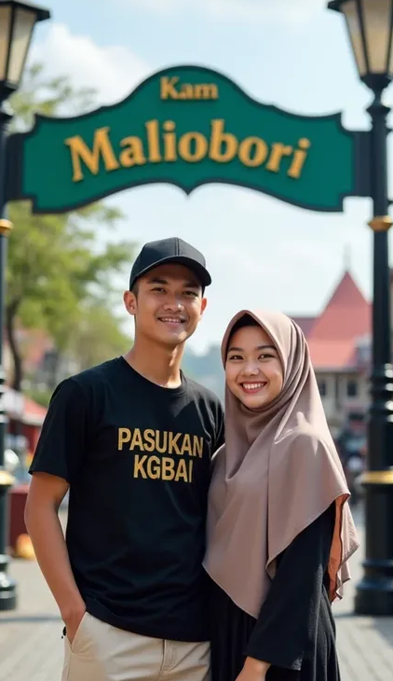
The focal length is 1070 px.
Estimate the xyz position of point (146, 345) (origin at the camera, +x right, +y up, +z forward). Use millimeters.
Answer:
(-150, -15, 3214)

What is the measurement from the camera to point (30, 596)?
960cm

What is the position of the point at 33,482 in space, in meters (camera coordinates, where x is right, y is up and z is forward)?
(-0.47, -0.41, 3.07)

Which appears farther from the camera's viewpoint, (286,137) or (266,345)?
(286,137)

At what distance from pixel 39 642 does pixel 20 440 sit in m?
21.0

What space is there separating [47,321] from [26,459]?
431 cm

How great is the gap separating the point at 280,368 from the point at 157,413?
0.39 metres

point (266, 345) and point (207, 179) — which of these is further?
point (207, 179)

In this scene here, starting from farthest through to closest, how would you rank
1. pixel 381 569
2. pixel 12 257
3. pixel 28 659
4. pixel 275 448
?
pixel 12 257 → pixel 381 569 → pixel 28 659 → pixel 275 448

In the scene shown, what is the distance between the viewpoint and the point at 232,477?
304 centimetres

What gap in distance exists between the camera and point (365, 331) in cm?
7811

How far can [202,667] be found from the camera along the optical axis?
310cm

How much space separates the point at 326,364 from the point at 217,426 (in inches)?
2894

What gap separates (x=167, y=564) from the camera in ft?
9.97

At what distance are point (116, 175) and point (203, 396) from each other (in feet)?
18.9

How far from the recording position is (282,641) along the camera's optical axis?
286cm

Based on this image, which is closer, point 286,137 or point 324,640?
point 324,640

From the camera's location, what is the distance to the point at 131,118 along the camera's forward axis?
8.85 metres

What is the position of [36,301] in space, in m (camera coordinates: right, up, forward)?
(-4.11, 1.00, 27.50)

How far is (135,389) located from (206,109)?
6.05 metres

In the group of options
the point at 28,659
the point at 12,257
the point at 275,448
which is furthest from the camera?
the point at 12,257

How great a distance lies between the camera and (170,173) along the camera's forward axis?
8.77 m

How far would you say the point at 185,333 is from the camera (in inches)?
127
